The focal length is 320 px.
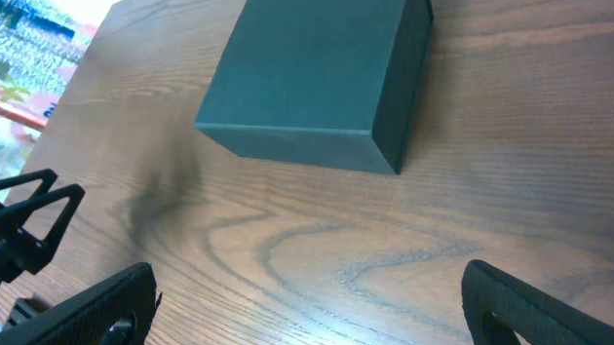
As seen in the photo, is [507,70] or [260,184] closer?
[507,70]

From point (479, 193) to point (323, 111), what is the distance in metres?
0.140

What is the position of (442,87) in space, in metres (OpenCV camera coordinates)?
(0.129, -0.081, 0.299)

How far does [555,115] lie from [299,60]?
8.27 inches

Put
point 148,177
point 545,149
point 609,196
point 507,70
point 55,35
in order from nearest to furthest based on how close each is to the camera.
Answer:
point 609,196, point 545,149, point 507,70, point 148,177, point 55,35

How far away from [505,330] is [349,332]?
0.683 feet

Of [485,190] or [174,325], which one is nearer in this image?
[485,190]

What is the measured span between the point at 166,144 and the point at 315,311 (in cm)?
35.0

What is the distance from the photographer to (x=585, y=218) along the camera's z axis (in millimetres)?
213

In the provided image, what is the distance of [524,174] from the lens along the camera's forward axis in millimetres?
240

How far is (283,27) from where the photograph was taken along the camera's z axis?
312mm

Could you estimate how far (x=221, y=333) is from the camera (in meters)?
0.317

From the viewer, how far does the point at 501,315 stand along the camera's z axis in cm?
7.5

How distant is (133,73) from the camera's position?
0.642 metres

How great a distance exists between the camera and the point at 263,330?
0.296 meters

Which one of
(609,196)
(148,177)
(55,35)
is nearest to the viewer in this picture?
(609,196)

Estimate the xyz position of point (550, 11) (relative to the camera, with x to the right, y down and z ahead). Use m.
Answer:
(0.213, -0.142, 0.276)

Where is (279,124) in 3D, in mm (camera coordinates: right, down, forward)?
(-24, -41, 267)

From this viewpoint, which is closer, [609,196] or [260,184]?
[609,196]

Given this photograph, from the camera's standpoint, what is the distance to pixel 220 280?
341 millimetres

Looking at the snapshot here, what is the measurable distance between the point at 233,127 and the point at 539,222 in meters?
0.258

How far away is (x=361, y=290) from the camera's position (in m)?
0.267

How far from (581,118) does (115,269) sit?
1.789 ft
